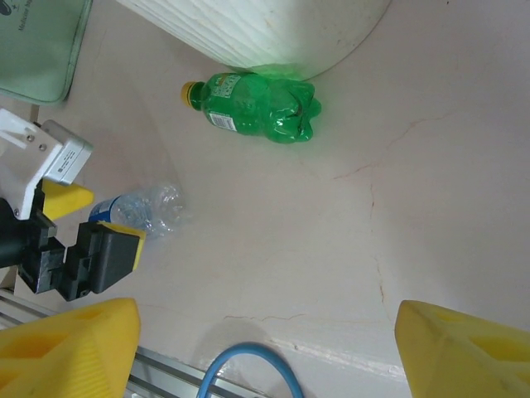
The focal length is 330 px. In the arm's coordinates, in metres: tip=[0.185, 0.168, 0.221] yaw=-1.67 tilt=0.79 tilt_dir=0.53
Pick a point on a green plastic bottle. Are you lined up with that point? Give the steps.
Green plastic bottle: pixel (249, 104)
Where the gripper would land, going straight down: (395, 272)
Gap right in the picture ~ -0.109 m
Gap up in the picture ~ 0.150 m
Picture right, in the arm's axes = (cos(yaw), sin(yaw)) = (cos(-1.67), sin(-1.67)) = (-0.099, -0.995)
Picture up, in the arm's axes = (-sin(yaw), cos(yaw)) = (0.995, -0.099)
Move = gap right * picture right + gap up * picture up = -0.109 * (-0.099, -0.995) + 0.150 * (0.995, -0.099) = (0.160, 0.094) m
Goal = tip + move = (0.185, 0.168) + (0.160, 0.094) = (0.345, 0.262) m
Distance to move = sqrt(0.160**2 + 0.094**2) = 0.186 m
Lined up (within 0.02 m)? 0.186 >= 0.02, so no
